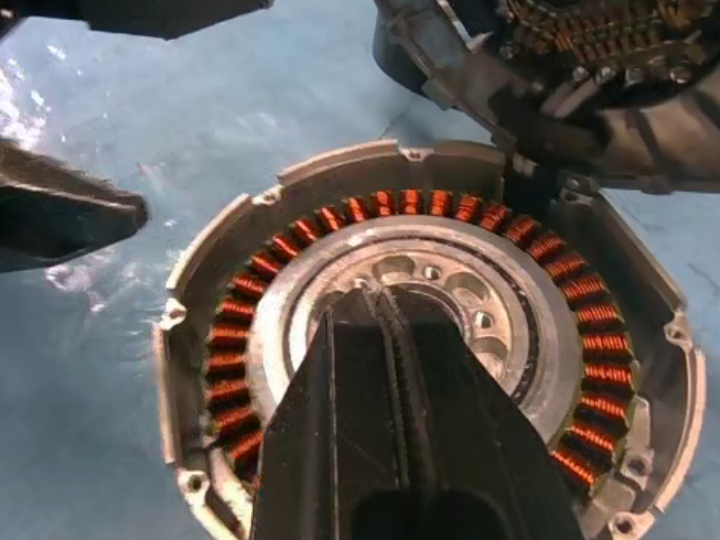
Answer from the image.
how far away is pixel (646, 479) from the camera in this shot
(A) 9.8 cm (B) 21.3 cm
A
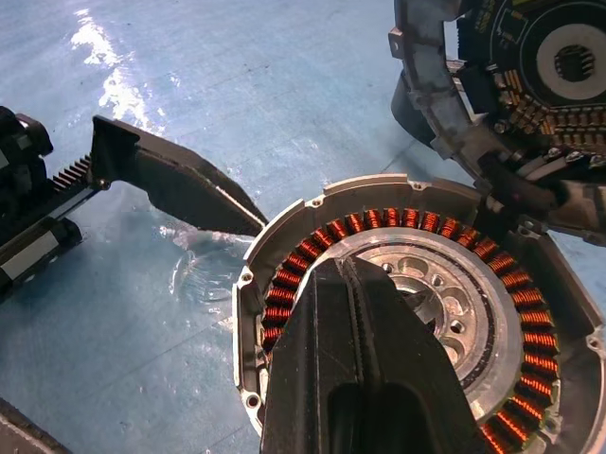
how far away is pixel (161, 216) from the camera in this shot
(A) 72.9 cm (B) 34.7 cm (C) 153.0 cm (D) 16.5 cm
D
